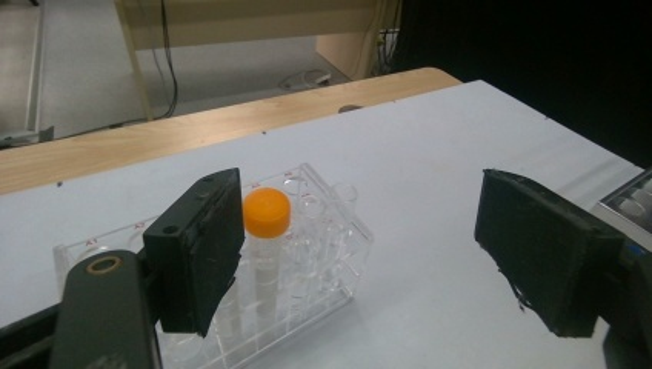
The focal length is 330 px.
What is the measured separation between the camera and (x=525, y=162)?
1.321 ft

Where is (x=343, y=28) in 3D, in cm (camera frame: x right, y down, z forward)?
(9.1, -78.6, 167.2)

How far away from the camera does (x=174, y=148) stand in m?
0.383

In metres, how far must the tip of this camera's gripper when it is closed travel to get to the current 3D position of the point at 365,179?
0.237

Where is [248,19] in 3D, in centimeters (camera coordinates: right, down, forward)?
(-33.1, -71.0, 142.4)

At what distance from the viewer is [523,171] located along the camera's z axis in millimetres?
389

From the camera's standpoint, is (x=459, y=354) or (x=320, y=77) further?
(x=320, y=77)

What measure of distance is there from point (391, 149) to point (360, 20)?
4.979 ft

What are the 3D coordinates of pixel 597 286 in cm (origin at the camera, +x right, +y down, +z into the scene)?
(5.5, 2.0, 6.6)

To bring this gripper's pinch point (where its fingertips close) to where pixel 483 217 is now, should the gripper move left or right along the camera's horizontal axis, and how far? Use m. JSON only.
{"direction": "right", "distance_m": 0.037}

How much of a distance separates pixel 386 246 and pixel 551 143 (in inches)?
12.22

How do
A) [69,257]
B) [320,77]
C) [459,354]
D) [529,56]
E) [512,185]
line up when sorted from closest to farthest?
[512,185], [69,257], [459,354], [529,56], [320,77]

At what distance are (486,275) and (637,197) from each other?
0.126 meters

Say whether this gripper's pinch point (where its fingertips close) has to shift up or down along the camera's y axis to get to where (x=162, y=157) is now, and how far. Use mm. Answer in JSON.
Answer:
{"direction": "up", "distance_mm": 35}

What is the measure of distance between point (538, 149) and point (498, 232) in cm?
40.9

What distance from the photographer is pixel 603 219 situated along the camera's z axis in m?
0.245

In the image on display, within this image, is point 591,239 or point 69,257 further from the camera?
point 69,257

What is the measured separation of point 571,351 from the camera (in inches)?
9.32

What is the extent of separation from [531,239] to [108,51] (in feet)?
8.317

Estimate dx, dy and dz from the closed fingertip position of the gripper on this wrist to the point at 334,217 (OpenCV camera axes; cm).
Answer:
(-0.4, 1.3, 9.5)

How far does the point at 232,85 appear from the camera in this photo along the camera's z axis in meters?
1.865

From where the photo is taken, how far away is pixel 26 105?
5.050ft

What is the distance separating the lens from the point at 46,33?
213.3 cm

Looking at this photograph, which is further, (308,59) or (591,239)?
(308,59)

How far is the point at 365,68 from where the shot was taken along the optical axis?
74.11 inches

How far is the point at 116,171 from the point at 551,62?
44.02 inches

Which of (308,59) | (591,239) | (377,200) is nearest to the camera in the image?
(591,239)
